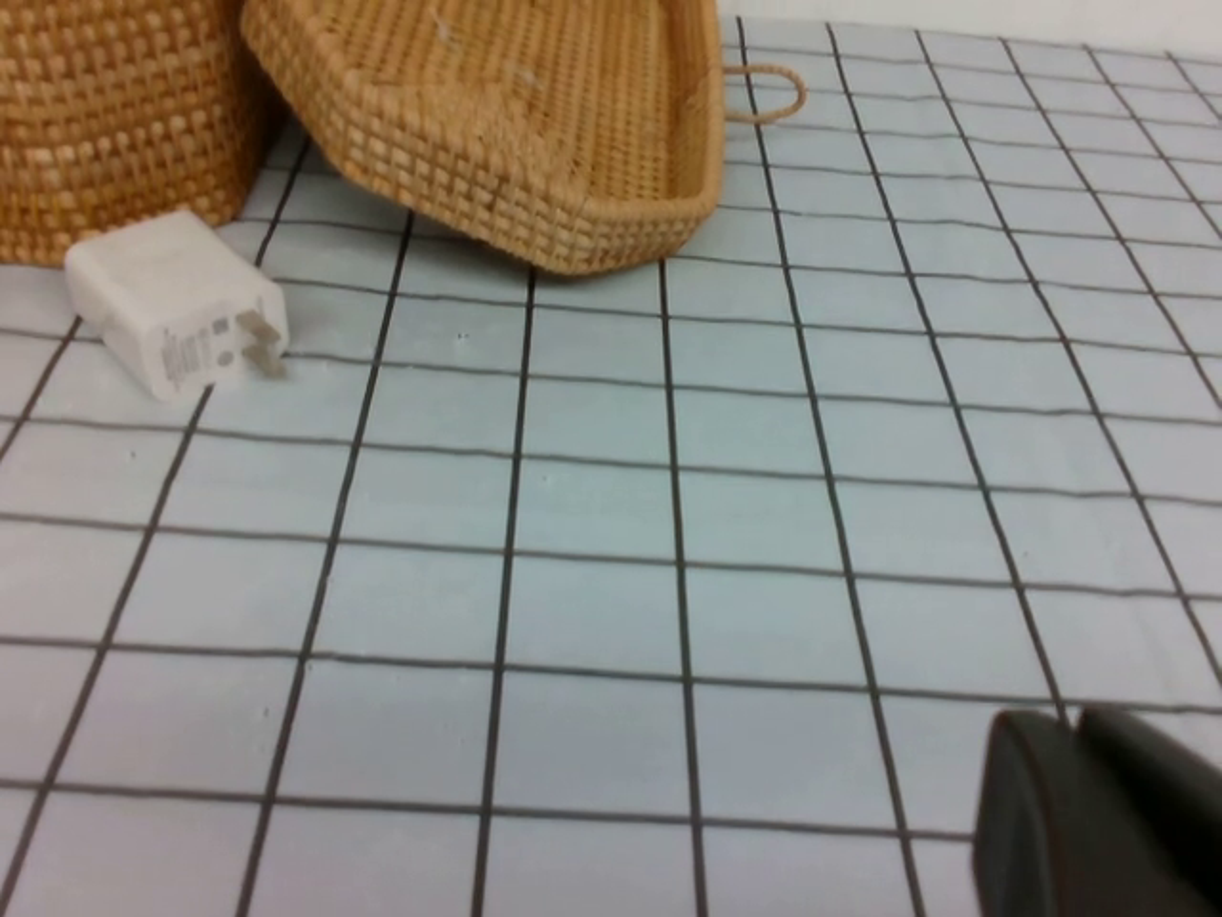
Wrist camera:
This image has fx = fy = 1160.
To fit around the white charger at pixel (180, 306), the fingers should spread 54 mm.
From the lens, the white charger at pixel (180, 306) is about 344 mm away.
